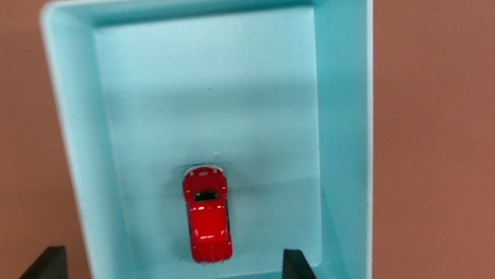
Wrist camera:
[request] Imagine sliding the blue box near [243, 76] to where the toy near [205, 184] is: how far left/right, up/down and forward/back does it go, by the camera's axes?
a: 3.9 cm right, 10.9 cm up, 0.6 cm back b: 3.9 cm left, 10.9 cm up, 0.6 cm back c: 3.9 cm right, 10.9 cm down, 0.6 cm back d: 3.9 cm left, 10.9 cm down, 0.6 cm back
[reply] d: 3.9 cm left, 10.9 cm down, 0.6 cm back
[request] At a 2 cm opening, is the toy narrow enough for the gripper fingers?
a: No b: Yes
[reply] a: No
